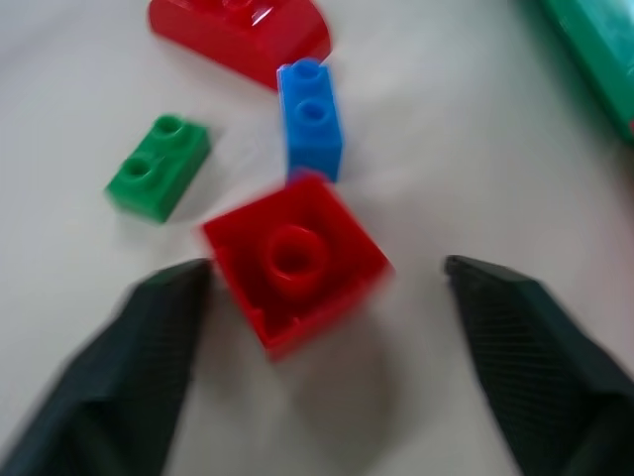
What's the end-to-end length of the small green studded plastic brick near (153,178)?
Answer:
About 0.031 meters.
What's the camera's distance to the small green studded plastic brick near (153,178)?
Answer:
About 0.108 meters.
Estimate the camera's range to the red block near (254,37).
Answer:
About 0.130 meters.
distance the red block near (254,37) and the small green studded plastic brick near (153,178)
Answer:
About 0.060 meters.
